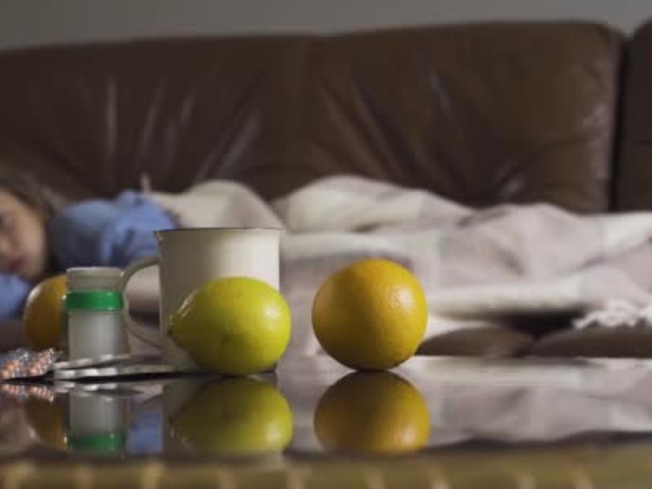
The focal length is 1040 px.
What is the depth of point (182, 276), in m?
0.82
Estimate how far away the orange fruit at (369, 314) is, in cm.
81.2
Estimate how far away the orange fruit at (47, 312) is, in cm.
96.1
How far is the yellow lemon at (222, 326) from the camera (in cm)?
75.1
